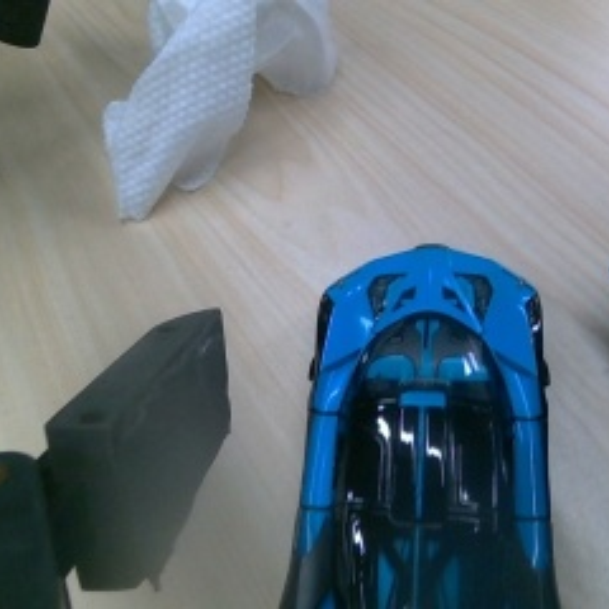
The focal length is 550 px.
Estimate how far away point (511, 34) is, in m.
0.265
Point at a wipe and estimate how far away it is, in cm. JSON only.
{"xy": [222, 41], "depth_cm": 20.5}
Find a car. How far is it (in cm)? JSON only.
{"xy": [422, 531], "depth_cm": 12.3}
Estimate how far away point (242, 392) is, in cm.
18.4
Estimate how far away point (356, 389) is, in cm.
15.2
